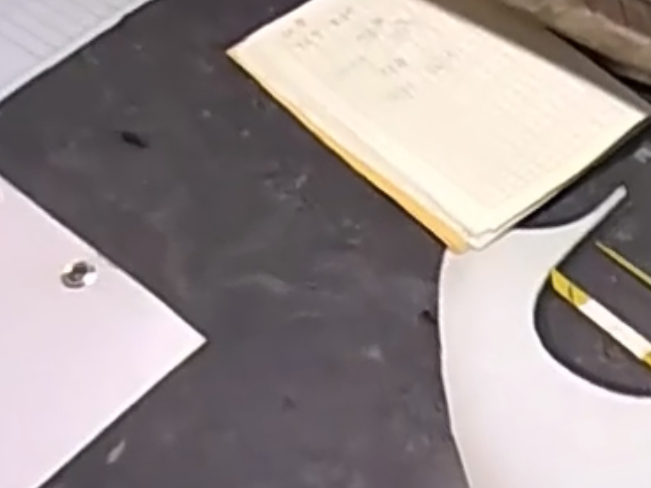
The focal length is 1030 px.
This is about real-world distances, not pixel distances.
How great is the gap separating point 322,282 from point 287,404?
0.071m

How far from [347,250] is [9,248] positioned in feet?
0.556

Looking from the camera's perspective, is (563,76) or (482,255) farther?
(563,76)

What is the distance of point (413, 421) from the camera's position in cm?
46.0

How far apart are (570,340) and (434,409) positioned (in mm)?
74

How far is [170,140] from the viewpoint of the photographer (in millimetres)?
587

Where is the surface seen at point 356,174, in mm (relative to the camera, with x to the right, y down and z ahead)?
(17, -39, 565)

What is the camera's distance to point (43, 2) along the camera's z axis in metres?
0.674

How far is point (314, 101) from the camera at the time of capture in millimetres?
606

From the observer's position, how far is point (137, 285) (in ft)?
1.689

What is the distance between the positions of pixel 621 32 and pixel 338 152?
0.172 meters

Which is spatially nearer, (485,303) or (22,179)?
(485,303)

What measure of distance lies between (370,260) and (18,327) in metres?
0.172

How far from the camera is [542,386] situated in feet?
1.516

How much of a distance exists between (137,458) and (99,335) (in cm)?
6.9

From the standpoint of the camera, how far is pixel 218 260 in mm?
521

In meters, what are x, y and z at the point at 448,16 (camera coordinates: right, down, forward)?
(0.075, -0.139, 0.616)

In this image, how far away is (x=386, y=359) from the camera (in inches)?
18.92

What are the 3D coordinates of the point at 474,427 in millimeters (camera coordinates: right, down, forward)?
(66, 81, 453)

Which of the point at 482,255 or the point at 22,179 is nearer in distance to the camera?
the point at 482,255

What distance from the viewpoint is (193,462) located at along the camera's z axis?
0.453 meters
